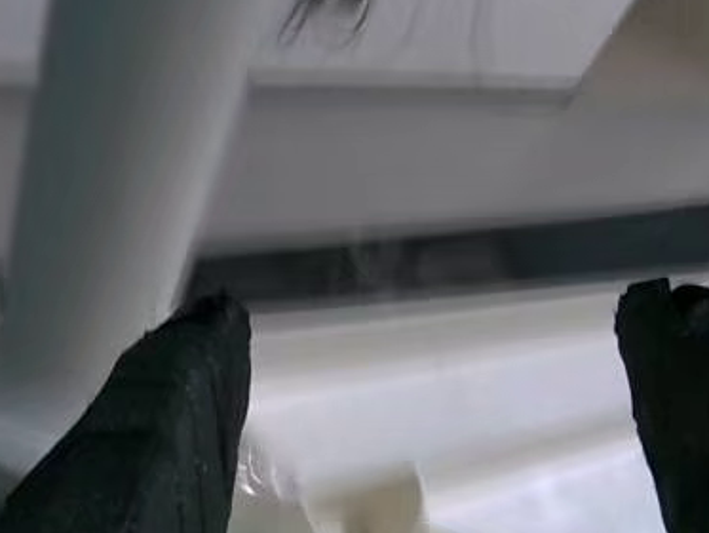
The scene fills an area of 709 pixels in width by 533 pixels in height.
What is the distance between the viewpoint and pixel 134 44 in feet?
0.425

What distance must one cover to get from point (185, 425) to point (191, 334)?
16 mm

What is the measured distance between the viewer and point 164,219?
0.524ft

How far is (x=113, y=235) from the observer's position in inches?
6.20

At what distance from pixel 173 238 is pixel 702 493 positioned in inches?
4.64

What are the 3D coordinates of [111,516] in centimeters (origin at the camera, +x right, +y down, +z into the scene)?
(-1.9, 2.0, 6.2)

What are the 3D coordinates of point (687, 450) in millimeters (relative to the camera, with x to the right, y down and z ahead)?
(36, 20, 82)

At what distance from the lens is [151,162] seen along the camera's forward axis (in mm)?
147

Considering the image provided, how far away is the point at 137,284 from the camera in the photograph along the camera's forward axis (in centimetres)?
17.0

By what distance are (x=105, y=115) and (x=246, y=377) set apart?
6.3 centimetres

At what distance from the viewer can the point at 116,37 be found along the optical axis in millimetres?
129

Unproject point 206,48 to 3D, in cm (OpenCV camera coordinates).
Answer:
(-2.6, -3.8, 13.4)

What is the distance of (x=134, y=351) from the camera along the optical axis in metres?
0.087

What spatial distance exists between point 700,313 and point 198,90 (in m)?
0.094

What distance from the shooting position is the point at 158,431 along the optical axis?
71mm

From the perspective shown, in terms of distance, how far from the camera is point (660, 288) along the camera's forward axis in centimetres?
9.1
